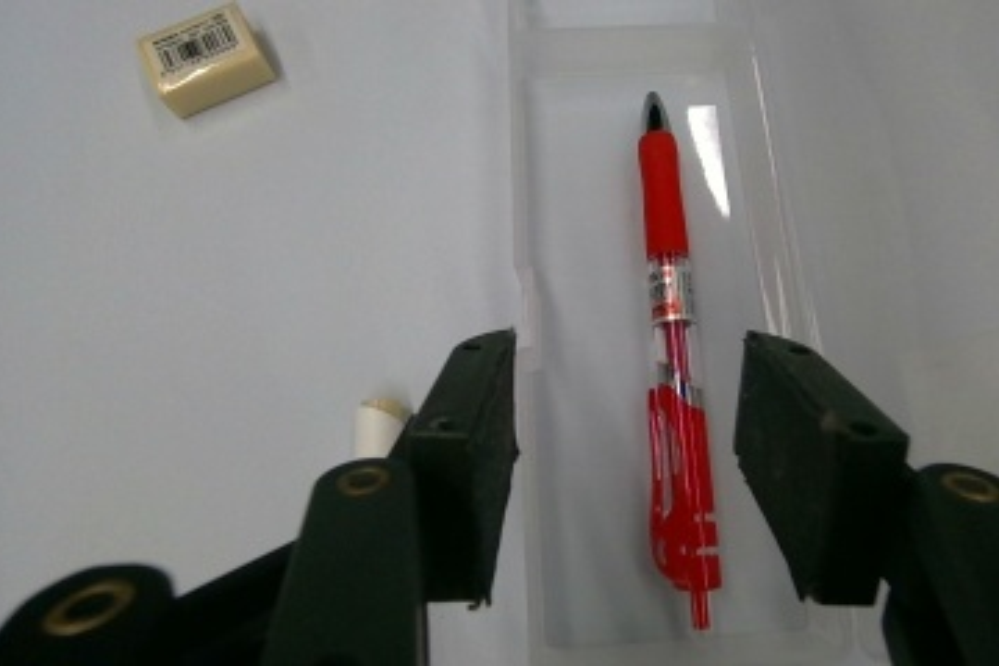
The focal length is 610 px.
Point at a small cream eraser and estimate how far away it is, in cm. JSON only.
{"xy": [203, 59], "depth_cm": 18.0}
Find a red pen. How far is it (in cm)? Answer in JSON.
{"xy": [681, 464], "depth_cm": 15.2}
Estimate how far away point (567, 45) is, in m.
0.20
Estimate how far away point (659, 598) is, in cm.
15.2
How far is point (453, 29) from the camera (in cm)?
19.9
